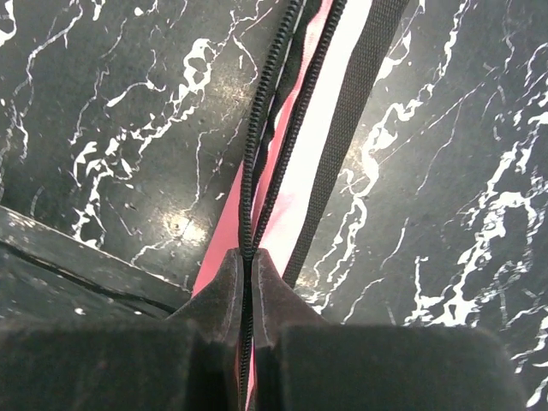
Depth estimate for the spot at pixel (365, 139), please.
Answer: 33.1 cm.
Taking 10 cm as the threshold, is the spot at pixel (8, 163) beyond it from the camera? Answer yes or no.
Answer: Yes.
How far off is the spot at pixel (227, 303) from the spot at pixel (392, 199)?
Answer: 28.2 cm.
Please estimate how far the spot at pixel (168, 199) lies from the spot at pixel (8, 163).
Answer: 13.5 cm.
